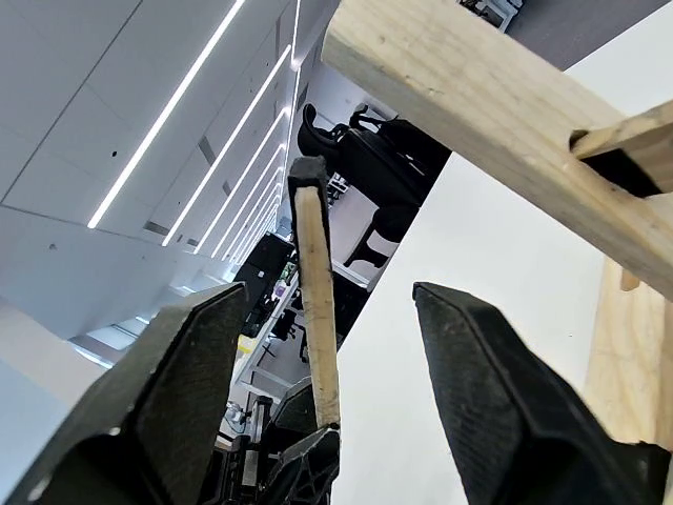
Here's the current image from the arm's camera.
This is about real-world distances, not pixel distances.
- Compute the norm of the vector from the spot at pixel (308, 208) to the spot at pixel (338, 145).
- 97.5 cm
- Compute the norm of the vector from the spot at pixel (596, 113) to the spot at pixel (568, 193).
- 2.9 cm
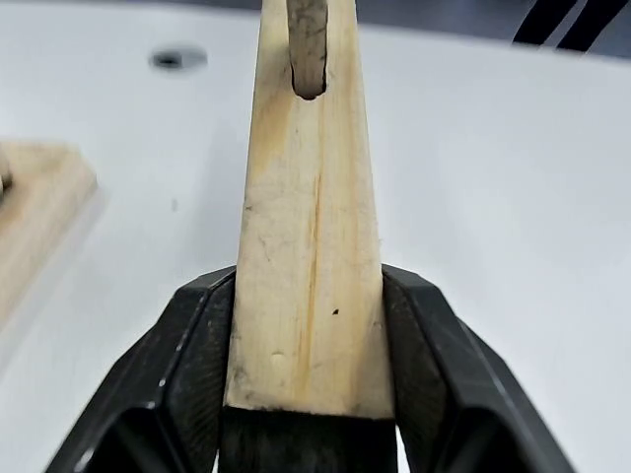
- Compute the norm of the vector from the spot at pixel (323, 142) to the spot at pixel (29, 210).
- 16.8 cm
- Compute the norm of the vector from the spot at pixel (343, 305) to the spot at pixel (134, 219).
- 17.6 cm
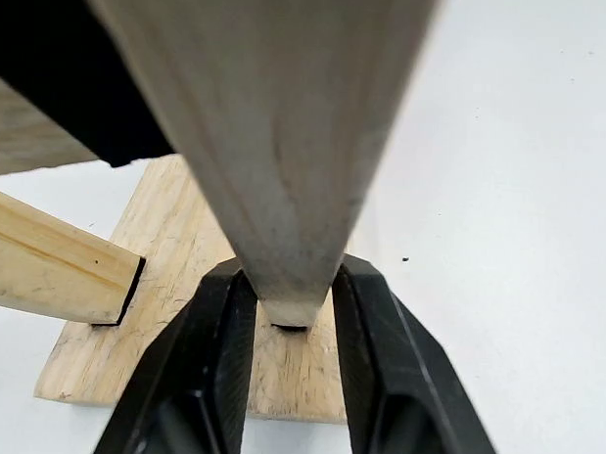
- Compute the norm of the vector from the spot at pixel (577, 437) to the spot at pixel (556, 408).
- 1.1 cm
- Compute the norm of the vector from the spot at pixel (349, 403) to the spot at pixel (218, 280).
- 4.2 cm
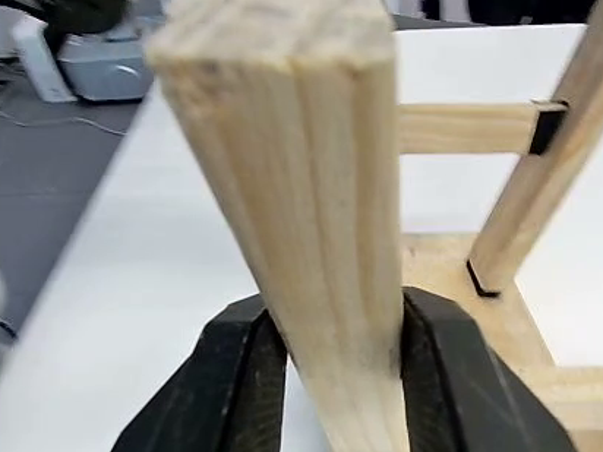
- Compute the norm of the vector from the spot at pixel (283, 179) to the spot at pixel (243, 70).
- 1.4 cm
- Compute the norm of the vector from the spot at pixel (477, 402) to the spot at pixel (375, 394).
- 4.1 cm
